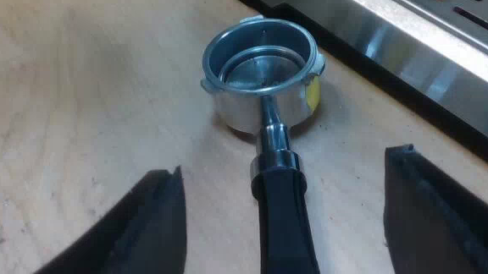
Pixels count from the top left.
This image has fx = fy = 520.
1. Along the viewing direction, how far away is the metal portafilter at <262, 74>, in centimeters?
28.4
